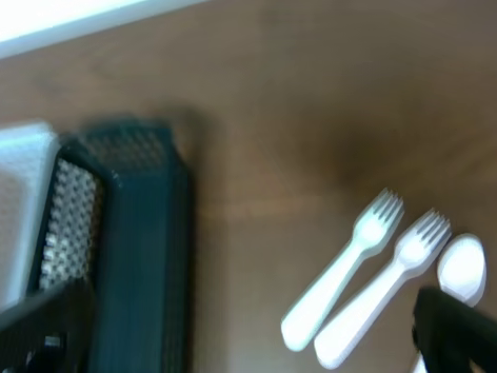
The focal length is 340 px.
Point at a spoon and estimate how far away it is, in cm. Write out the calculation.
Pixel: (461, 267)
Edges: (438, 270), (485, 270)
Apparent size = 485 − 438 = 47 px
Actual size ≈ 3.8 cm
Distance = focal length × actual size ÷ apparent size = 340 × 3.8 ÷ 47 = 27.5 cm
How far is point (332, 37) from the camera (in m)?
0.398
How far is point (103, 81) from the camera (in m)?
0.454
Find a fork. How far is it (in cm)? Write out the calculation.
Pixel: (377, 220)
Edges: (286, 345), (397, 197)
Apparent size = √((397 − 286)² + (345 − 197)²) = 185 px
Actual size ≈ 17.1 cm
Distance = focal length × actual size ÷ apparent size = 340 × 17.1 ÷ 185 = 31.4 cm
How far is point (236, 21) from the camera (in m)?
0.438
